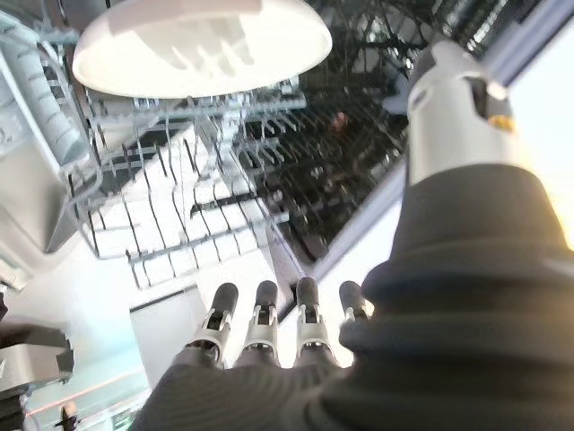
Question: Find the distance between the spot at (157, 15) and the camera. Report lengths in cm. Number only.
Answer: 15.8

